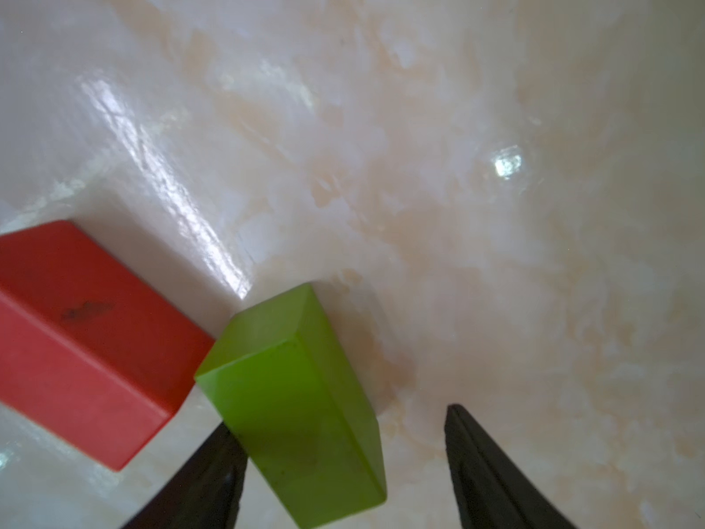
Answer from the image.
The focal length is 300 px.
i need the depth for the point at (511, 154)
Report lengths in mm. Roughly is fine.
91
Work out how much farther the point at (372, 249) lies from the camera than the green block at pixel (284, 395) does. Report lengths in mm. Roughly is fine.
21
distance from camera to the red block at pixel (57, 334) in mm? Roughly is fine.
71
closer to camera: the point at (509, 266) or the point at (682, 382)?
point at (509, 266)
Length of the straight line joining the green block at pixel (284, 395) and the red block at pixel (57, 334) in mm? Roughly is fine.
58
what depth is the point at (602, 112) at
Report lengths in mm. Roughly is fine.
89
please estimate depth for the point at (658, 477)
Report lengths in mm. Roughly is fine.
144
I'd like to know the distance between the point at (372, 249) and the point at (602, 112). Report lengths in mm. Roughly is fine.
78
